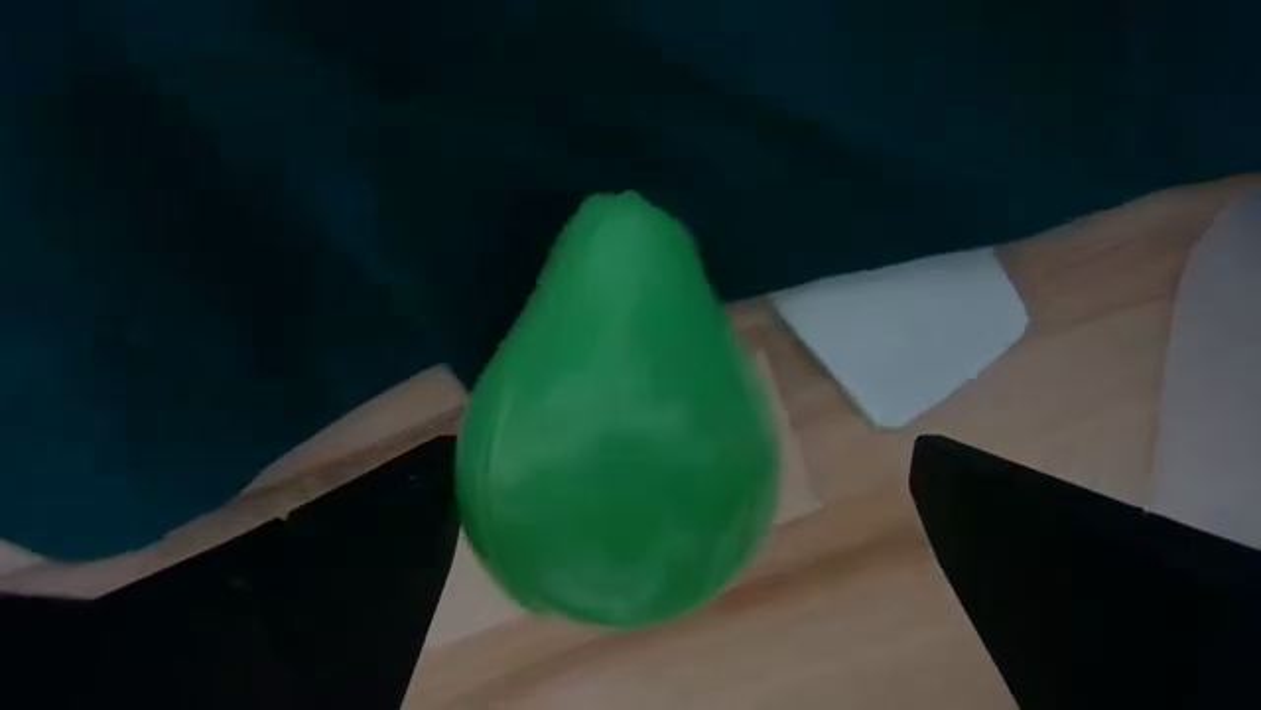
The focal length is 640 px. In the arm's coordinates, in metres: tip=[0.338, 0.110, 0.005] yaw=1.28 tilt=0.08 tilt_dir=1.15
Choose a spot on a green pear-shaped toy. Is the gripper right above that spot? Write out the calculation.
Green pear-shaped toy: at (615, 464)
Where the gripper would land: (693, 472)
Gap right in the picture ≈ -0.014 m
Gap up in the picture ≈ 0.013 m
Picture right, in the arm's axes = (cos(yaw), sin(yaw)) = (cos(1.28), sin(1.28)) = (0.287, 0.958)
Picture up, in the arm's axes = (-sin(yaw), cos(yaw)) = (-0.958, 0.287)
Move = gap right × picture right + gap up × picture up = -0.014 × (0.287, 0.958) + 0.013 × (-0.958, 0.287) = (-0.016, -0.010) m
Target = tip + move = (0.338, 0.110) + (-0.016, -0.010) = (0.322, 0.100) m
Distance to move = √((-0.016)² + (-0.010)²) = 0.019 m
Lined up (within 0.02 m)? 0.019 < 0.02, so yes
